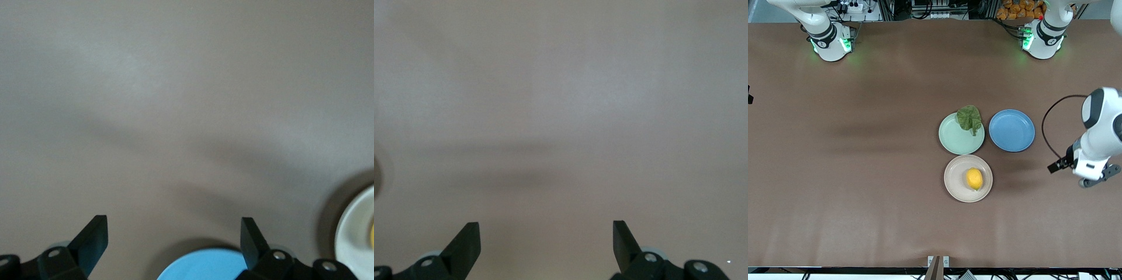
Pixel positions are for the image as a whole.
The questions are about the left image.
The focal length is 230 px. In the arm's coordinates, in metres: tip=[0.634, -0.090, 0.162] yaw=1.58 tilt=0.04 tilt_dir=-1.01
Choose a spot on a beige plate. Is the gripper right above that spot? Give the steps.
Beige plate: pixel (354, 233)
Going straight down, the gripper lands at: (185, 172)
Gap right in the picture ≈ 0.242 m
Gap up in the picture ≈ -0.092 m
Picture right, in the arm's axes = (cos(yaw), sin(yaw)) = (cos(1.58), sin(1.58)) = (-0.009, 1.000)
Picture up, in the arm's axes = (-sin(yaw), cos(yaw)) = (-1.000, -0.009)
Move = gap right × picture right + gap up × picture up = 0.242 × (-0.009, 1.000) + (-0.092) × (-1.000, -0.009) = (0.090, 0.243) m
Goal = tip + move = (0.634, -0.090) + (0.090, 0.243) = (0.724, 0.153) m
Distance to move = √(0.090² + 0.243²) = 0.259 m
Lined up (within 0.02 m)? 0.259 ≥ 0.02, so no
